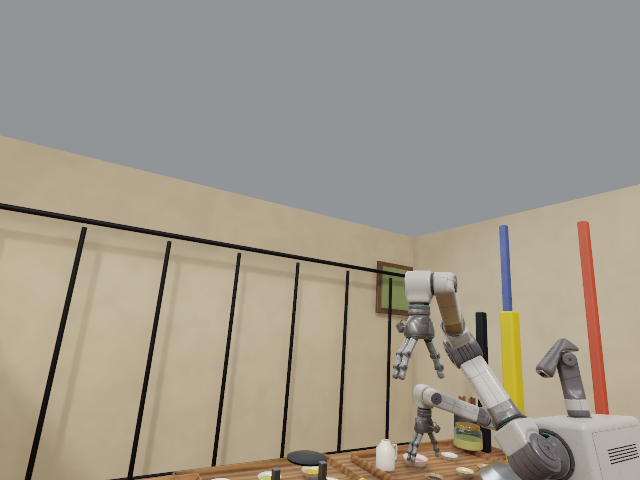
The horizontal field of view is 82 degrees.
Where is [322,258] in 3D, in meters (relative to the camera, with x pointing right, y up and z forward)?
(0.027, -0.199, 3.941)

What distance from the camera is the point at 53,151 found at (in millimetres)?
2838

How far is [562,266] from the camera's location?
310.9 centimetres

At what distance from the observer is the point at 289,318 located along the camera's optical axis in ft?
11.902

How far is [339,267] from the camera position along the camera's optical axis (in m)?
4.036

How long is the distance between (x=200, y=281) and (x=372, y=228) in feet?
6.853

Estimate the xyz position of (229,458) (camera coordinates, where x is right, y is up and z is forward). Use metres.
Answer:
(-0.773, -1.865, 3.128)

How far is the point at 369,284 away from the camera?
4.211 meters

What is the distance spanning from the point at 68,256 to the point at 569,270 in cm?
399.9

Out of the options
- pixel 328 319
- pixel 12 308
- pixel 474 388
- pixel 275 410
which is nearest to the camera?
pixel 474 388

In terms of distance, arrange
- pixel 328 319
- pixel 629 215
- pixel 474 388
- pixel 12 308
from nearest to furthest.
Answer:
pixel 474 388 < pixel 12 308 < pixel 629 215 < pixel 328 319

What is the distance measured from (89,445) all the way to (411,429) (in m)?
3.184

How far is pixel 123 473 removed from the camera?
107.50 inches

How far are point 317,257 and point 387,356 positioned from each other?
132.6cm

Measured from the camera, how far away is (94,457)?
2658mm

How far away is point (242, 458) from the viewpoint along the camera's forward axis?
318.3 cm

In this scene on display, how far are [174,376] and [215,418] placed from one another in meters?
0.514

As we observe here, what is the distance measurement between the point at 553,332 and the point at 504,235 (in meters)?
1.079

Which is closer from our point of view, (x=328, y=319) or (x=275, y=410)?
(x=275, y=410)

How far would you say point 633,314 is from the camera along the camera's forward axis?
2.642 m

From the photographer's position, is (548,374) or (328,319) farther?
(328,319)

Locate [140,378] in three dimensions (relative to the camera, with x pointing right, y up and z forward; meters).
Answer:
(-1.414, -1.091, 2.888)

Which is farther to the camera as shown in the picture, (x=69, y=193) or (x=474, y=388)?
(x=69, y=193)
